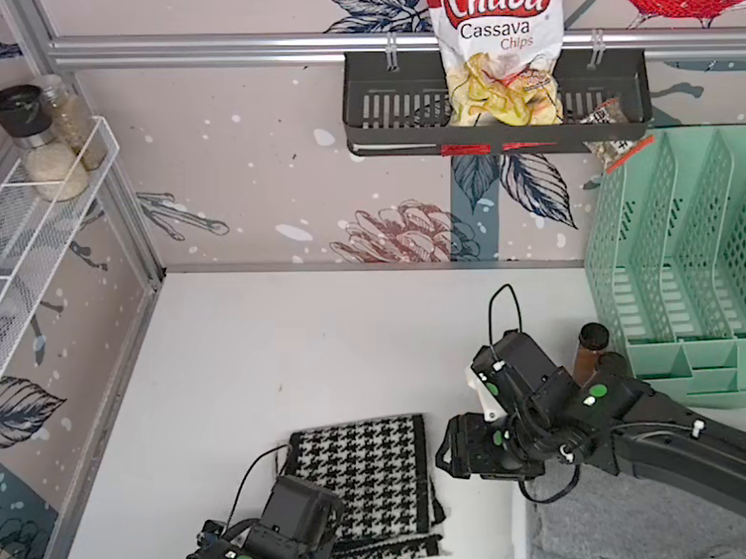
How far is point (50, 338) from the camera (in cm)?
98.9
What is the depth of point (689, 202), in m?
1.142
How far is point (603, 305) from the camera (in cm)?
115.3
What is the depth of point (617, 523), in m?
0.843
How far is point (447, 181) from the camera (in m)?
1.166
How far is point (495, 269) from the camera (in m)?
1.272
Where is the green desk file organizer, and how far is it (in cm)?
(702, 244), 112.7 cm
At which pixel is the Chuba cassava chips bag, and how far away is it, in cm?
(501, 59), 86.6 cm
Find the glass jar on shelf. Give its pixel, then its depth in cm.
(70, 115), 86.2 cm
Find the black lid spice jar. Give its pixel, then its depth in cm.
(56, 172), 84.5 cm
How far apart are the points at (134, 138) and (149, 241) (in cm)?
20.7
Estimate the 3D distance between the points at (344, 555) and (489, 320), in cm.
41.1
